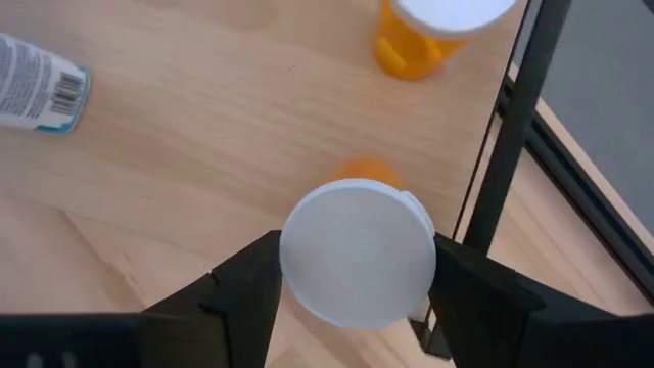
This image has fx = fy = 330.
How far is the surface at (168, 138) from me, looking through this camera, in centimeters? The surface at (168, 138) sits about 17.2 centimeters away.
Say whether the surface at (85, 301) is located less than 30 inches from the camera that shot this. Yes.
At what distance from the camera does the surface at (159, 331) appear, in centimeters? 4.0 centimeters.
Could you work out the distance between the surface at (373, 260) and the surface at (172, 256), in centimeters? My estimate is 28.6 centimeters.
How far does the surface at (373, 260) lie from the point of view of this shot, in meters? 0.095 meters.
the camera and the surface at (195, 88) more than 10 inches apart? No.
